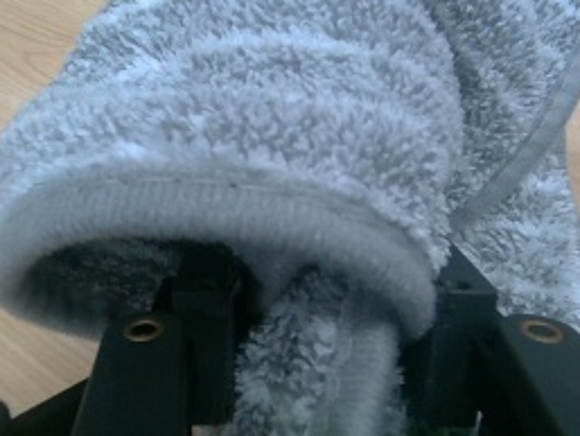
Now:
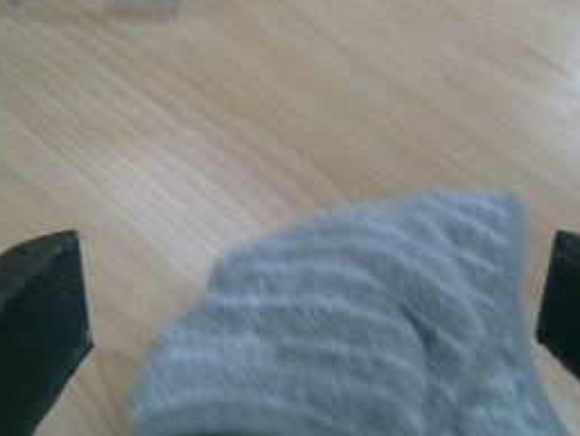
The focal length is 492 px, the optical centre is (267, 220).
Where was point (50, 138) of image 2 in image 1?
out of view
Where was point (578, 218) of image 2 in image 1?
out of view
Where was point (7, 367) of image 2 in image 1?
on the gripper
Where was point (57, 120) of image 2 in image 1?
out of view
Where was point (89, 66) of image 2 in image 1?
out of view
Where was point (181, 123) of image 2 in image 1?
out of view
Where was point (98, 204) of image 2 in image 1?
out of view
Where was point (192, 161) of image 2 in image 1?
out of view
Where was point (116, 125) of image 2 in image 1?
out of view
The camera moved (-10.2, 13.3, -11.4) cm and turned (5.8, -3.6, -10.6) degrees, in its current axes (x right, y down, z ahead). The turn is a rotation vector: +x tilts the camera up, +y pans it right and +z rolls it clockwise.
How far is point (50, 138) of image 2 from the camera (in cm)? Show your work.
In image 1: out of view, so can't triangulate
Depth ≈ 24.9 cm
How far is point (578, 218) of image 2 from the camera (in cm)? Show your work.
In image 1: out of view, so can't triangulate
Depth ≈ 23.4 cm
